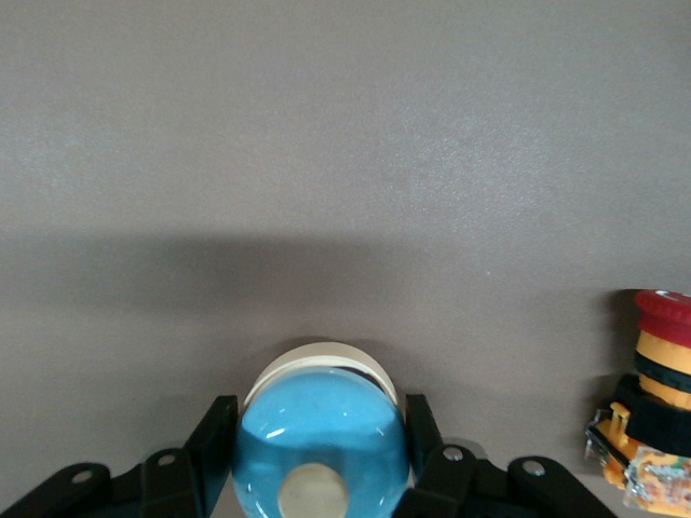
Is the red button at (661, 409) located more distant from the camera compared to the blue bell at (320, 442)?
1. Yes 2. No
1

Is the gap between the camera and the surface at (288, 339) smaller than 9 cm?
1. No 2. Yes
1

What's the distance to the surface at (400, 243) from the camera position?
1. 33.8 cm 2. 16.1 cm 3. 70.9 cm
2

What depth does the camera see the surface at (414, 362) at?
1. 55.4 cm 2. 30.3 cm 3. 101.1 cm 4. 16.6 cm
4

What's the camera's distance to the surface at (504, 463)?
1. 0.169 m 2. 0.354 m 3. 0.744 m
1

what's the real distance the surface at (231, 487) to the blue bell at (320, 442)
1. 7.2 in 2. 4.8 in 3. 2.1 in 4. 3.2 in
4

